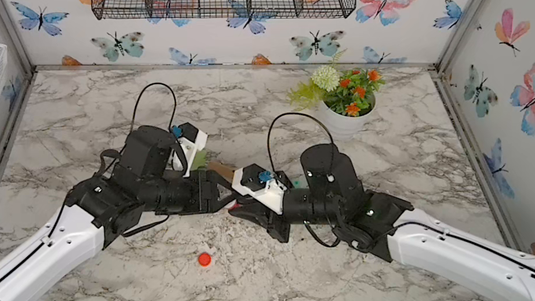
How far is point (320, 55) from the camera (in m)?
1.242
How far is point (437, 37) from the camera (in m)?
1.194
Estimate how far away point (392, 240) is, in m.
0.559
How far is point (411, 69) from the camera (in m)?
1.236
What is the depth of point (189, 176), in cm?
68.6
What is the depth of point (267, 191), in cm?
65.1
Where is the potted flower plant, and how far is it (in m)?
(343, 98), 0.995 m
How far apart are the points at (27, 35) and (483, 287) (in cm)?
113.5
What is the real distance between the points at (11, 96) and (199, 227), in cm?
66.6
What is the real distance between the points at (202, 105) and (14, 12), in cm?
53.9
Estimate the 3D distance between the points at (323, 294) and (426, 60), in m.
0.766
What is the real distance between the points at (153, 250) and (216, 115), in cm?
38.3
